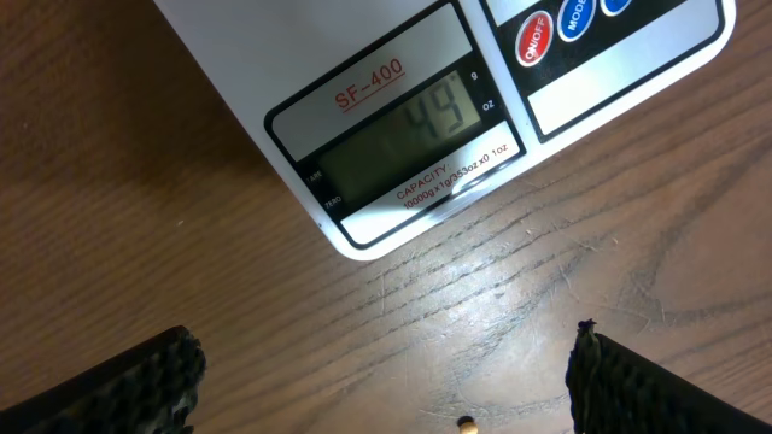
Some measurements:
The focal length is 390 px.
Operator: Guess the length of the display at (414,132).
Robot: about 2.0 inches
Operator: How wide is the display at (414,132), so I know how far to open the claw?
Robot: about 0.7 inches
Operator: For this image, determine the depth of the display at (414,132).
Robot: about 5.0 inches
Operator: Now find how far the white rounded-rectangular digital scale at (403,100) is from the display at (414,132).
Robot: about 0.4 inches
